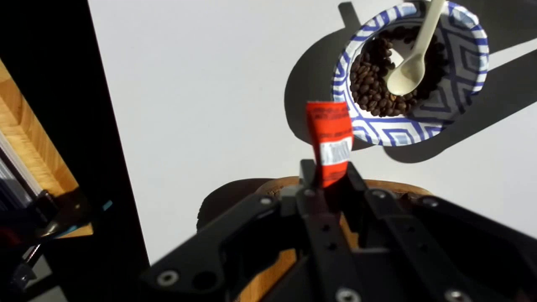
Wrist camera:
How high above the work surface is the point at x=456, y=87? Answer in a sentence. Relative to the work surface, the height of the point at x=456, y=87 is 24 mm.
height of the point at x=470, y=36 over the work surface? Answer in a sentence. Measured up from the work surface, the point at x=470, y=36 is at 34 mm.
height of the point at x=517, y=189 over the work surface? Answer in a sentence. Measured up from the work surface, the point at x=517, y=189 is at 0 mm.
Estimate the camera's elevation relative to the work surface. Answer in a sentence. The camera is 319 mm above the work surface.
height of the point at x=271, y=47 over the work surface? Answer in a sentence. Measured up from the work surface, the point at x=271, y=47 is at 0 mm.
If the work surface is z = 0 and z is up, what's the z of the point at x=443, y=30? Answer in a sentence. The point at x=443, y=30 is 16 mm above the work surface.
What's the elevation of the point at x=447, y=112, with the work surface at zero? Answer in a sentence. The point at x=447, y=112 is 32 mm above the work surface.
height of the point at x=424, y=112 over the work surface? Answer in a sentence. Relative to the work surface, the height of the point at x=424, y=112 is 16 mm.
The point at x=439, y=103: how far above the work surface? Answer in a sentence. The point at x=439, y=103 is 20 mm above the work surface.
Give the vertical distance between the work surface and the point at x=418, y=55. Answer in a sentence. Measured up from the work surface, the point at x=418, y=55 is at 25 mm.
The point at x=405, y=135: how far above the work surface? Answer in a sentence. Measured up from the work surface, the point at x=405, y=135 is at 32 mm.
